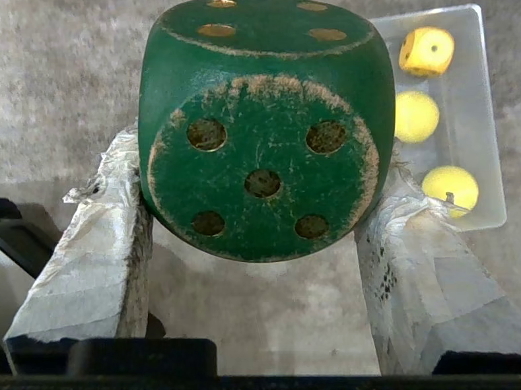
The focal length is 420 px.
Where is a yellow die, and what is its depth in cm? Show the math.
Location: (425, 59)
Endpoints: (402, 46), (451, 57)
Span in pixels = sqrt((451 - 402)^2 + (57 - 46)^2) = 50 px
True span: about 6.1 cm
Depth = focal length * true span / span in pixels = 420 * 6.1 / 50 = 51.2 cm
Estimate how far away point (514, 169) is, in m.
0.573
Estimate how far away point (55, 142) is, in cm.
61.1
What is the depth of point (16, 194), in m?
0.618
